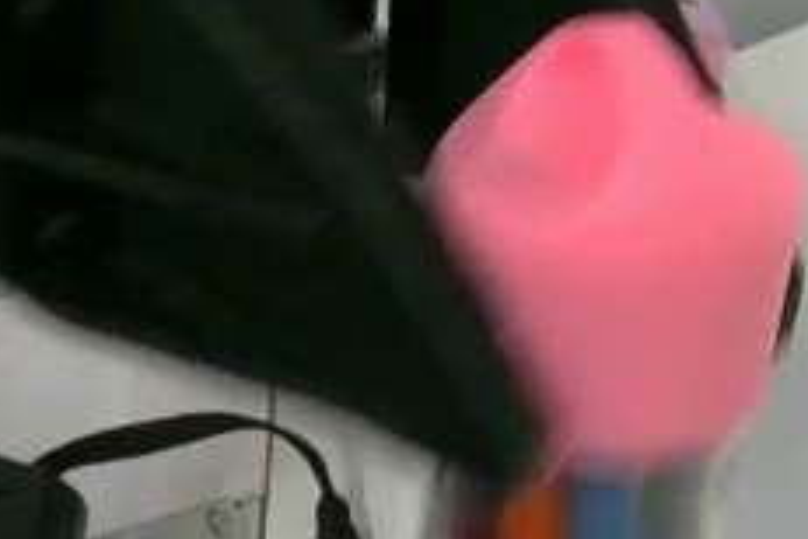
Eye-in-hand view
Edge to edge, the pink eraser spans four centimetres.
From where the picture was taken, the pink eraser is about fourteen centimetres away.
